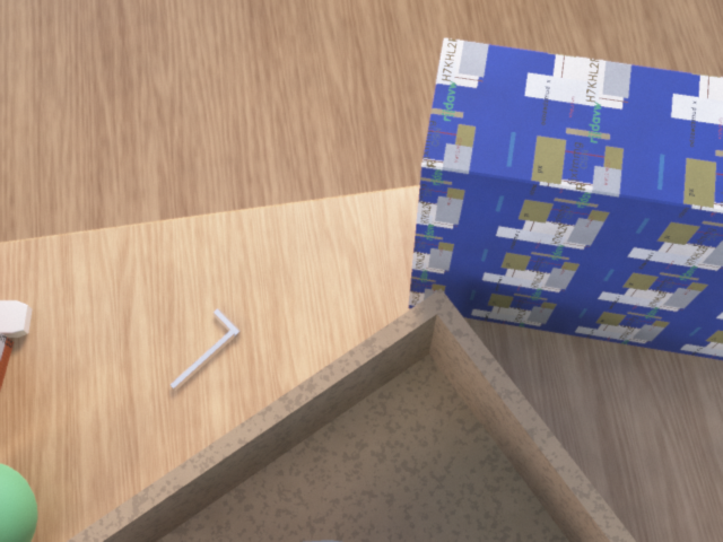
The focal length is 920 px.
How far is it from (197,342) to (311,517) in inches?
4.52

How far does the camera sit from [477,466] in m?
0.48

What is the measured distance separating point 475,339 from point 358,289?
4.20 inches

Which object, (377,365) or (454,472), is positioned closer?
(377,365)

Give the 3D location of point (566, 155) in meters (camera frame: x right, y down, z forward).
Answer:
(0.078, -0.044, 0.348)

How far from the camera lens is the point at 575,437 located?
48.6cm

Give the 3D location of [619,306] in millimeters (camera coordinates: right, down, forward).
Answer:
(127, 17, 449)

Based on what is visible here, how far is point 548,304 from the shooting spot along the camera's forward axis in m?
0.46

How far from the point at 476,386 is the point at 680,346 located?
12.2 centimetres

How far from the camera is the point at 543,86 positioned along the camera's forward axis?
35.9cm

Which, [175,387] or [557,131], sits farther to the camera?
[175,387]

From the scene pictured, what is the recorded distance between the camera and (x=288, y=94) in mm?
1397

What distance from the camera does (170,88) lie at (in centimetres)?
140.4

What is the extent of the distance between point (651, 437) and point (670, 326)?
0.06 metres

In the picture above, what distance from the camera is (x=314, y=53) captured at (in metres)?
1.42

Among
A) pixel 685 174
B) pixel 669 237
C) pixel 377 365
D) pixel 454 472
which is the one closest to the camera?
pixel 685 174

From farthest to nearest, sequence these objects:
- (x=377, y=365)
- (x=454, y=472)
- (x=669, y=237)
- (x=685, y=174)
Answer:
(x=454, y=472) > (x=377, y=365) > (x=669, y=237) > (x=685, y=174)

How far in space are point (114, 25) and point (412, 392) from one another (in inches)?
44.69

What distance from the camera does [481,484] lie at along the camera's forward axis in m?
0.47

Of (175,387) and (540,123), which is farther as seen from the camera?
(175,387)

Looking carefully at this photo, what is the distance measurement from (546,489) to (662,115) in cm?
19.0

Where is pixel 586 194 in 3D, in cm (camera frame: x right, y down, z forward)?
(8.5, -2.9, 34.5)

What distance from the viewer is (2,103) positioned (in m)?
1.40
